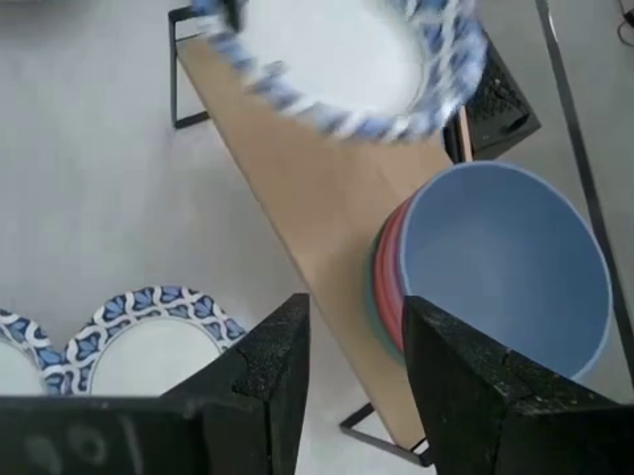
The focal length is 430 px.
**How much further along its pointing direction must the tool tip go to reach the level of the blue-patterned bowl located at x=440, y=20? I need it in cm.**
22.4 cm

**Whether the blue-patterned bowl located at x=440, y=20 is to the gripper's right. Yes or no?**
Yes

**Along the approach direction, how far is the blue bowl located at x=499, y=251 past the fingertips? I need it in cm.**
19.8 cm

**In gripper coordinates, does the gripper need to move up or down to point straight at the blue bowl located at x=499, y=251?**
Down

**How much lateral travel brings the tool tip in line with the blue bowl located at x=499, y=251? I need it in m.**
Right by 0.123 m

